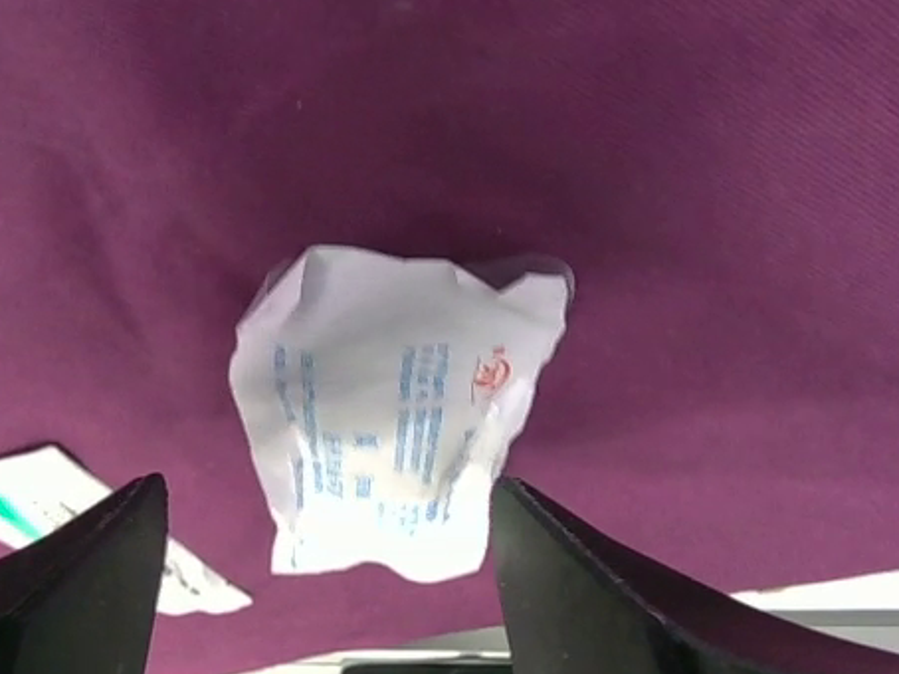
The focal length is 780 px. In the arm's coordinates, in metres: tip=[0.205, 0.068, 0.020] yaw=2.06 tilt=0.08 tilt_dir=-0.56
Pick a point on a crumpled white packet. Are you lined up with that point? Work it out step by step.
Crumpled white packet: pixel (397, 431)
Going straight down, the gripper lands at: (328, 488)
Gap right in the picture ≈ 0.012 m
Gap up in the picture ≈ 0.016 m
Picture right, in the arm's axes = (cos(yaw), sin(yaw)) = (cos(2.06), sin(2.06)) = (-0.470, 0.883)
Picture up, in the arm's axes = (-sin(yaw), cos(yaw)) = (-0.883, -0.470)
Move = gap right × picture right + gap up × picture up = 0.012 × (-0.470, 0.883) + 0.016 × (-0.883, -0.470) = (-0.020, 0.003) m
Goal = tip + move = (0.205, 0.068) + (-0.020, 0.003) = (0.185, 0.071) m
Distance to move = √((-0.020)² + 0.003²) = 0.02022 m
Lined up (within 0.02 m)? 0.02022 ≥ 0.02, so no
